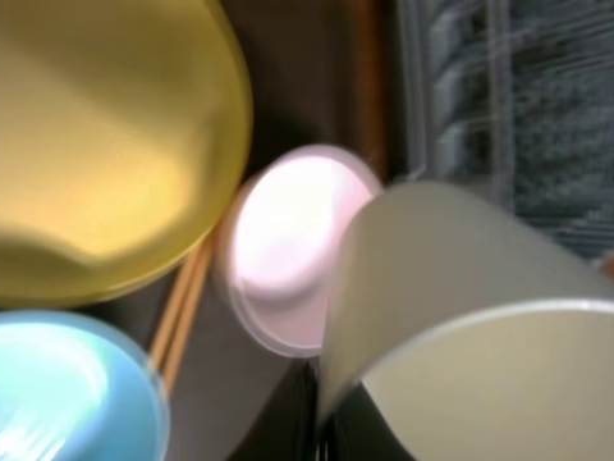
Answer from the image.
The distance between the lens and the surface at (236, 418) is 275 mm.
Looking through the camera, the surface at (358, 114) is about 329 mm away.
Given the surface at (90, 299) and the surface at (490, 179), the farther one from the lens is the surface at (490, 179).
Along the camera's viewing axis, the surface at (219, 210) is 236 mm out.
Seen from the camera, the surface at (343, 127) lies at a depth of 320 mm.
